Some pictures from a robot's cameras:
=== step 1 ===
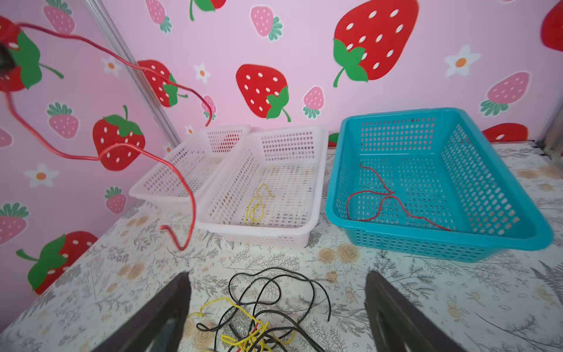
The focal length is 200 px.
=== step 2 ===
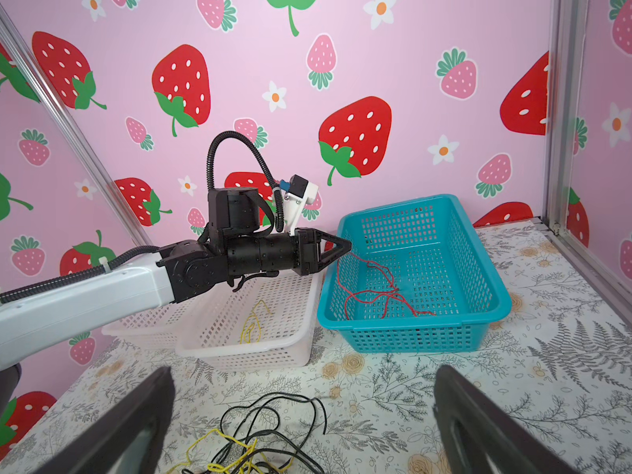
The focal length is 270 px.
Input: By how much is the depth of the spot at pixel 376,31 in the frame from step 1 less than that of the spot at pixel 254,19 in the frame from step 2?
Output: 10.0cm
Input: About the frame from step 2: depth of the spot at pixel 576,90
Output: 49.2cm
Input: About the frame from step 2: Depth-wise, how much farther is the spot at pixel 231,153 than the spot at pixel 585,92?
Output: 25.7cm
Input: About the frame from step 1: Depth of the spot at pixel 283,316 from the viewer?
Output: 32.8cm
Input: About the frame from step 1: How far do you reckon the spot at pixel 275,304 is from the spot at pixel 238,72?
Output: 60.8cm
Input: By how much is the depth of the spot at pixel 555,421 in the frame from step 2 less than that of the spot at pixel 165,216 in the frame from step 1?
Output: 28.1cm
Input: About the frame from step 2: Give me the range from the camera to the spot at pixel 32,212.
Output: 66.9cm
